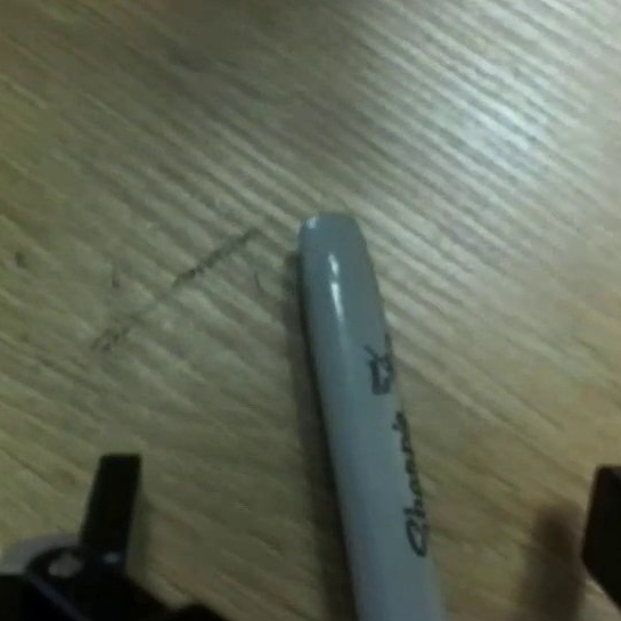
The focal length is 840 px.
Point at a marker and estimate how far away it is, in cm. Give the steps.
Location: (369, 442)
Edge pixels: (330, 454), (409, 438)
Span in the image = √((409 − 330)² + (454 − 438)²) = 81 px
Actual span ≈ 1.5 cm
Distance from the camera = focal length × actual span / span in the image = 840 × 1.5 / 81 = 15.6 cm
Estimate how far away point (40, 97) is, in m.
0.185
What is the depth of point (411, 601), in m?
0.153
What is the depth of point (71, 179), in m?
0.183
